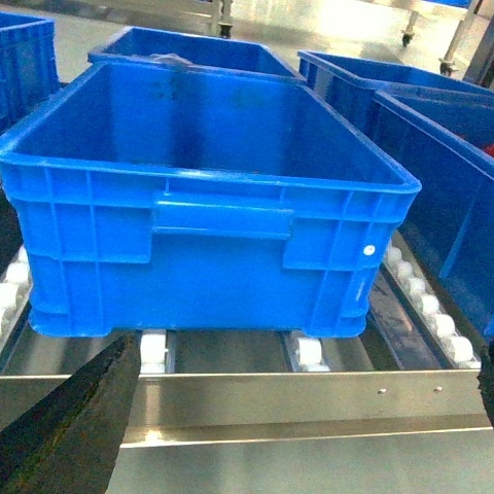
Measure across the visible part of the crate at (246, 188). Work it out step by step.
True span ≈ 30.6 cm
Endpoints: (3, 188), (419, 188)
Span in pixels = 419 - 3 = 416 px
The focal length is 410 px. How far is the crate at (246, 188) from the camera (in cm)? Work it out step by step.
Depth = focal length * true span / span in pixels = 410 * 30.6 / 416 = 30.2 cm
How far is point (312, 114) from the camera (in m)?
0.602
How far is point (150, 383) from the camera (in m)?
0.317
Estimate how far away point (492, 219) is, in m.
0.439
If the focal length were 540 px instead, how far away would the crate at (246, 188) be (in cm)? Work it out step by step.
Depth = focal length * true span / span in pixels = 540 * 30.6 / 416 = 39.7 cm
